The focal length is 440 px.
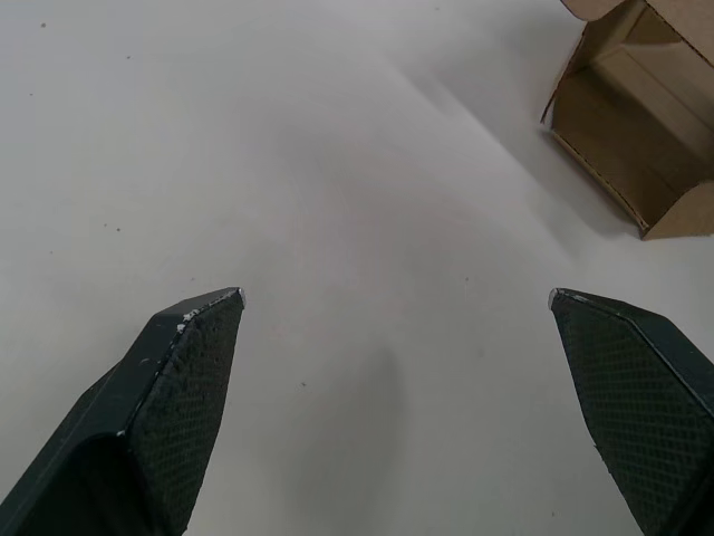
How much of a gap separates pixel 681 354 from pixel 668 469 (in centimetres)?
1.7

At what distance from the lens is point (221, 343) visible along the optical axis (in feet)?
0.28

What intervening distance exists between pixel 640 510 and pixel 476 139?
0.15 meters

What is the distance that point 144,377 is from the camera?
6.1 cm

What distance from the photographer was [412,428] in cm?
12.5

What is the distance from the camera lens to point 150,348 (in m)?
0.07

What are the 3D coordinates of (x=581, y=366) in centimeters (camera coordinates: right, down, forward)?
(4.6, 2.1, 8.9)

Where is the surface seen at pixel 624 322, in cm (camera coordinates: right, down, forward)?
(4.6, 1.0, 7.4)

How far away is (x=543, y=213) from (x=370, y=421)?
0.10 metres

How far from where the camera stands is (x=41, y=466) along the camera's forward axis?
0.171 feet

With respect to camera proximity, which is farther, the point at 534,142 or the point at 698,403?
the point at 534,142

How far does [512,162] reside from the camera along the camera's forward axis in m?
0.18

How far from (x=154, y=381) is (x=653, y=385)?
73 mm

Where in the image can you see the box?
(630,134)

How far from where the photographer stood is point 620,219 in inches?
7.11

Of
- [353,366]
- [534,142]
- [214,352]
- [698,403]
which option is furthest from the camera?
[534,142]

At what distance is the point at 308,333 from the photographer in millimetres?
134

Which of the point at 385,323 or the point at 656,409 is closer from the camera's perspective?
the point at 656,409
